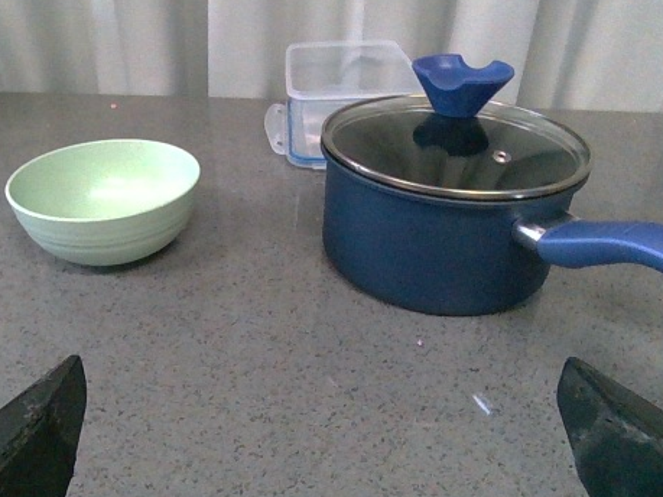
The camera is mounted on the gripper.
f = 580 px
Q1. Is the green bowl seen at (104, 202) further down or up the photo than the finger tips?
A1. Up.

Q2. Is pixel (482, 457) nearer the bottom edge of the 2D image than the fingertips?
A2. Yes.

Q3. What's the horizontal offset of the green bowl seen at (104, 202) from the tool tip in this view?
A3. 13.9 cm left.

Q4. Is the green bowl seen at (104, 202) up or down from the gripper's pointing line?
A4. Down.

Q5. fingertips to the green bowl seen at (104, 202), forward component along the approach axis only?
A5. 34.7 cm.

